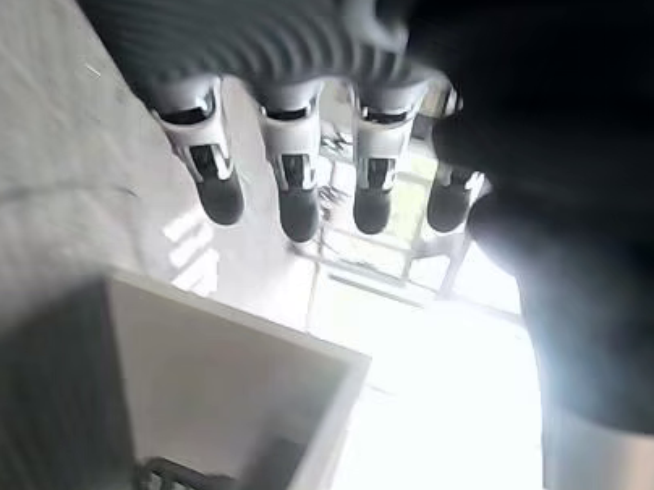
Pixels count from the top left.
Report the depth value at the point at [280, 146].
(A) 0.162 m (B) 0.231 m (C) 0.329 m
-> (A)
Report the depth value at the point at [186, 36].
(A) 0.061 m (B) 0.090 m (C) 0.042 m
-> (B)
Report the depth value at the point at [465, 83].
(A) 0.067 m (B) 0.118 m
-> (A)
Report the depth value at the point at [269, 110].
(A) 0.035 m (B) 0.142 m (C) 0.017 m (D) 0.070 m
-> (B)
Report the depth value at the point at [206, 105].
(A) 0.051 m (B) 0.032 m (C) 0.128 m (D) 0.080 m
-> (C)
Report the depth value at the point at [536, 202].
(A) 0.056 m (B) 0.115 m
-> (A)
